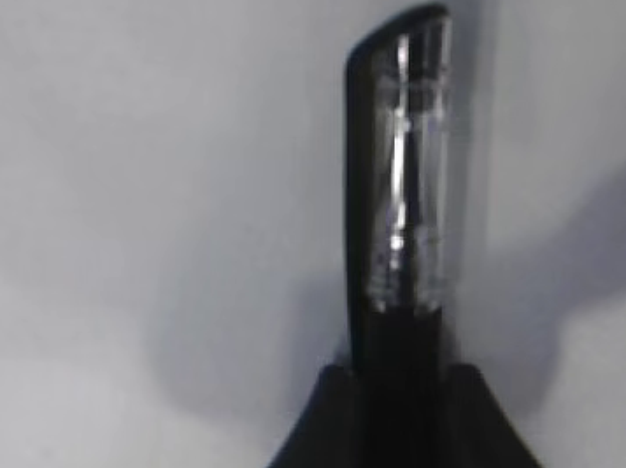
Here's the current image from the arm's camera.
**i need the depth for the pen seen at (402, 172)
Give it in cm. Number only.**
10.6

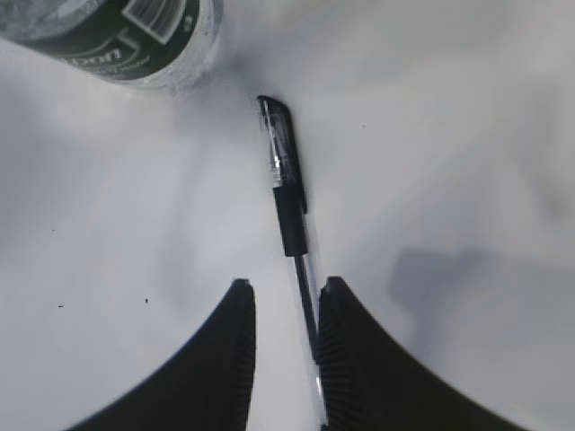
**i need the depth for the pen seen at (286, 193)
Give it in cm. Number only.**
18.4

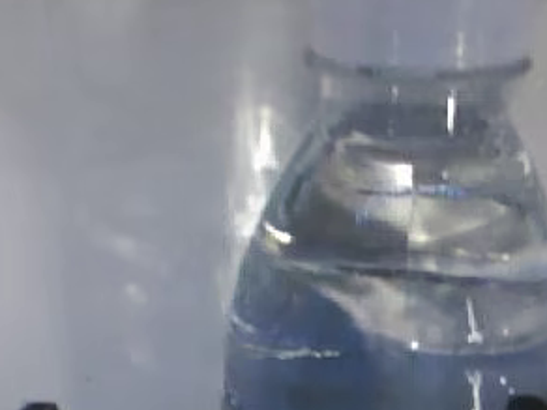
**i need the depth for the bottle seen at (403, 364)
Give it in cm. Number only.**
14.2

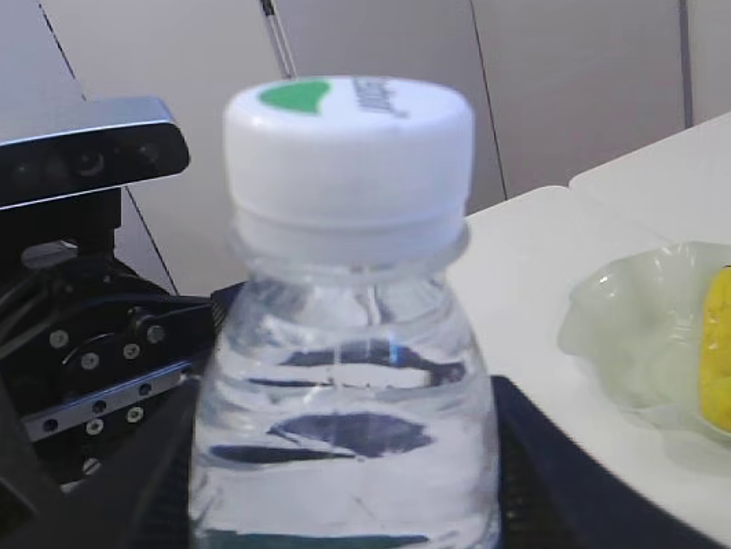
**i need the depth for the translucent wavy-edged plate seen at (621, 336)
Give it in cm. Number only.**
59.6

